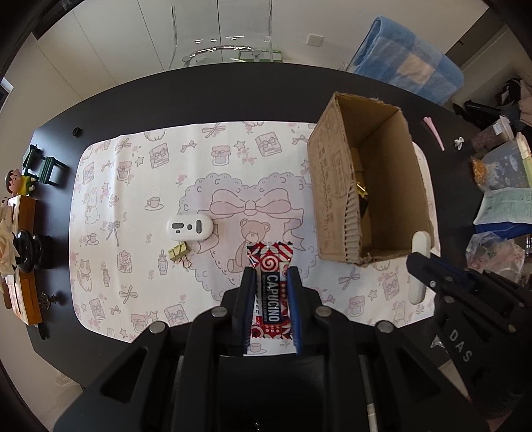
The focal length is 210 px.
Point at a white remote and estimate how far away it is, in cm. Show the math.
Pixel: (182, 227)
Edges: (189, 214), (189, 241)
Apparent size = 241 - 214 = 27 px
Real size: about 3.8 cm
Distance = focal length * real size / apparent size = 210 * 3.8 / 27 = 29.6 cm
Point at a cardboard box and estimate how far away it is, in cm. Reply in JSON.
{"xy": [361, 140], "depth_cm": 30.9}
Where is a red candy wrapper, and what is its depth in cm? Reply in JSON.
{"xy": [270, 260], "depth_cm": 12.5}
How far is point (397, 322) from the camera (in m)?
0.303
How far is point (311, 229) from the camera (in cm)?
31.2
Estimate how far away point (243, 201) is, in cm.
30.8
